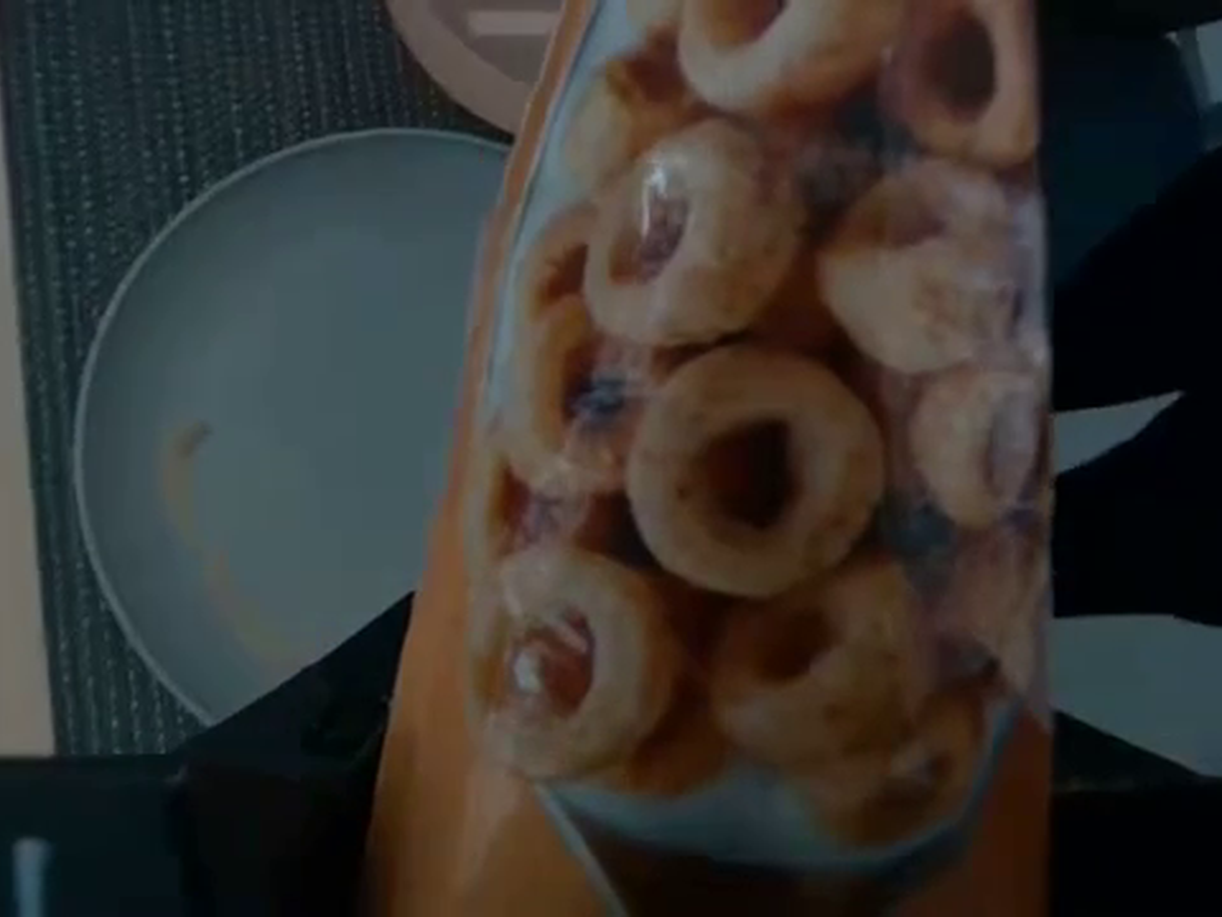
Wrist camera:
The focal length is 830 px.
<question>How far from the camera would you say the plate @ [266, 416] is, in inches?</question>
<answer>approximately 12.8 in</answer>
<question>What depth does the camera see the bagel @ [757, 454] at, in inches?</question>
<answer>approximately 2.1 in</answer>
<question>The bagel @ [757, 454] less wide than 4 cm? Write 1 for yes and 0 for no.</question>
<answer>1</answer>
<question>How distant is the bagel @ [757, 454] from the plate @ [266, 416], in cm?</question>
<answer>approximately 30.1 cm</answer>
